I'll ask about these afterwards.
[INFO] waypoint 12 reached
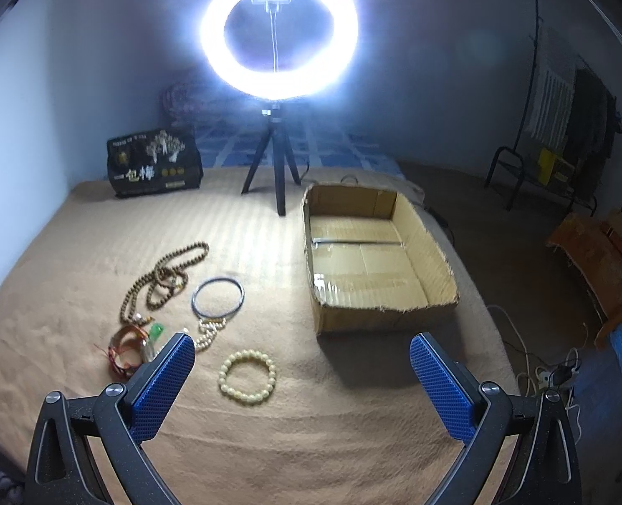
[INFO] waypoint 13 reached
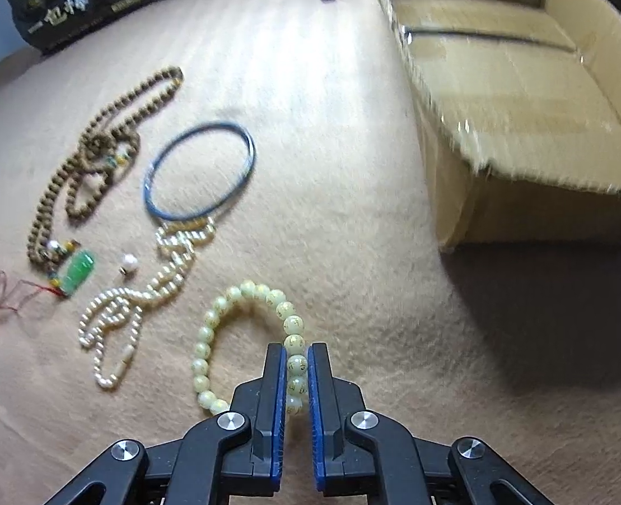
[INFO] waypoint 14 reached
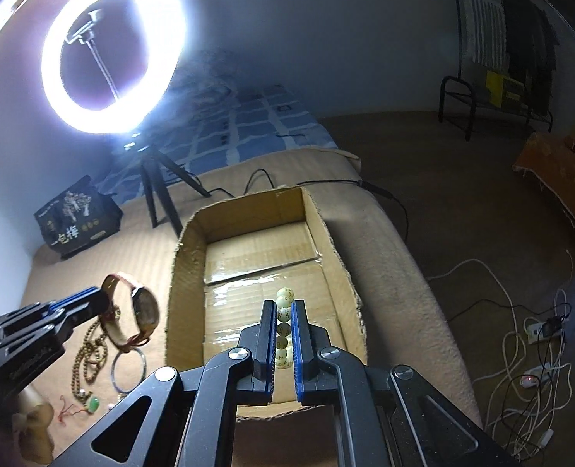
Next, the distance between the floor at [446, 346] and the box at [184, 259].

33.3 cm.

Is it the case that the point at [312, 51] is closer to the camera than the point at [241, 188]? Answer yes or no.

No.

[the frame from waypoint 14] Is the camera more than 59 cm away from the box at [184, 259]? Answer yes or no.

No.

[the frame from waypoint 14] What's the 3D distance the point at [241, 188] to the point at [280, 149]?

18.6 cm.

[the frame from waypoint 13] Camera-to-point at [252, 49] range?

22.9 cm.

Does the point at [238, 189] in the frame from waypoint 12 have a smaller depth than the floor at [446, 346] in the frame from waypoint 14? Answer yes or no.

No.

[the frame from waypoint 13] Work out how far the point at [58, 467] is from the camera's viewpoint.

13.1 cm.

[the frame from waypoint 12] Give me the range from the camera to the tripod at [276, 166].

45.6 cm.

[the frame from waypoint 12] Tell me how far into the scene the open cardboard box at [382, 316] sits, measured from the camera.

24.5 cm.

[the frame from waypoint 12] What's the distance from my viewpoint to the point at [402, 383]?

24.1 cm.

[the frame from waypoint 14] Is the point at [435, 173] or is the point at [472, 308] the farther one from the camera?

The point at [435, 173].

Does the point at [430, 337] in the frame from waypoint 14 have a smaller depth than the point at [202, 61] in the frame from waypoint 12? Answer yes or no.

Yes.

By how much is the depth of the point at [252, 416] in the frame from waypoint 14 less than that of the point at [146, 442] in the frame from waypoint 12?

2.8 cm.

